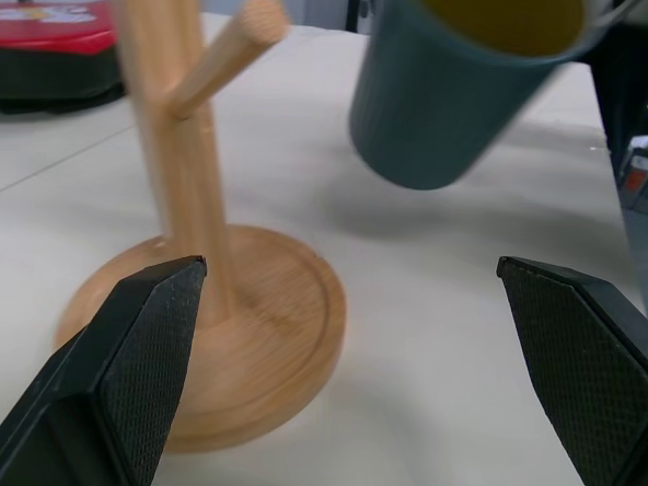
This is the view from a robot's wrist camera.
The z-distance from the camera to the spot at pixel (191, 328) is 3.6 inches.
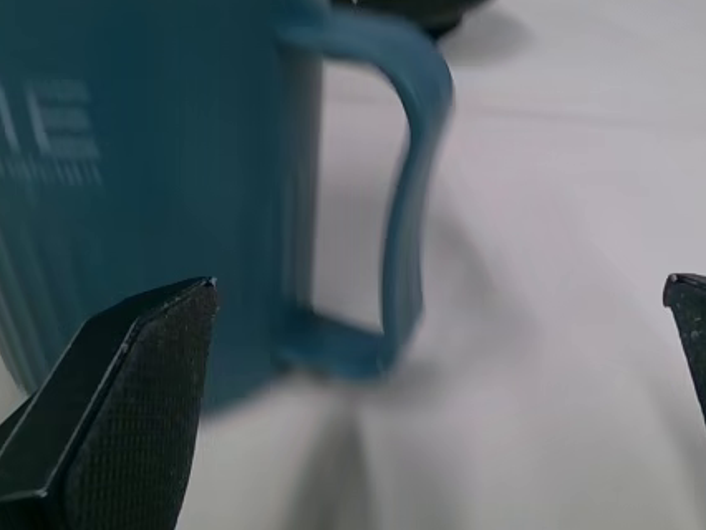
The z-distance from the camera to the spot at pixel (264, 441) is 5.8 inches.
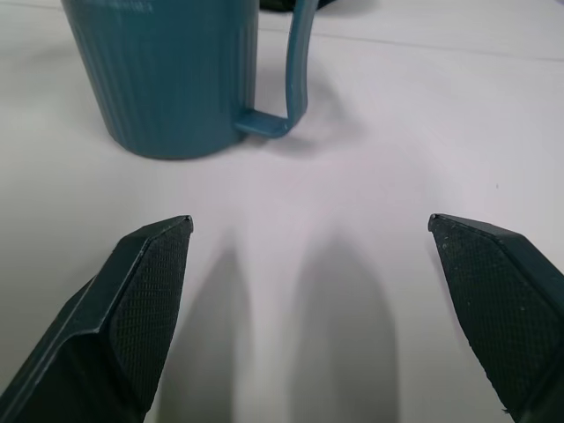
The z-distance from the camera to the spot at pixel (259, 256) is 5.2 inches.
